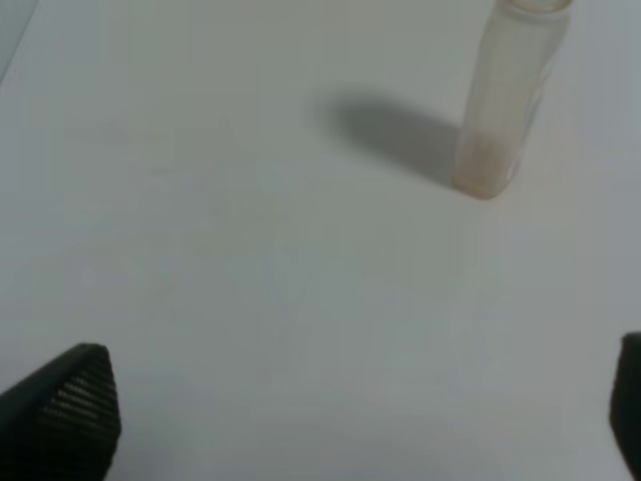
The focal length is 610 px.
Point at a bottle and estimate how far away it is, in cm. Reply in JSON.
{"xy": [526, 30], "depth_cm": 30.2}
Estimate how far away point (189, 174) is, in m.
0.418
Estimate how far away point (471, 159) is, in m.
0.383
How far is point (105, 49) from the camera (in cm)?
51.3
